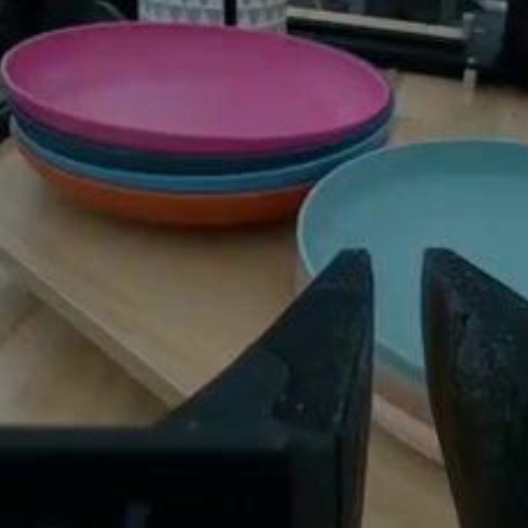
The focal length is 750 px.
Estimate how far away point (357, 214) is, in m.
0.342
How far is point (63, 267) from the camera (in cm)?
32.7
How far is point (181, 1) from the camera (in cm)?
59.4
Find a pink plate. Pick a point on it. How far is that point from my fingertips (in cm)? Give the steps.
Where the fingertips would meet: pixel (408, 290), depth: about 11.0 cm
Pink plate: pixel (160, 86), depth: about 44.8 cm
Ahead = object depth - fingertip depth = 44.8 - 11.0 = 33.8 cm
Right of the fingertips: about -11.7 cm
Down from the fingertips: about -6.2 cm
Total distance = sqrt(ahead^2 + right^2 + down^2) = sqrt(33.8^2 + (-11.7)^2 + (-6.2)^2) = 36.3 cm
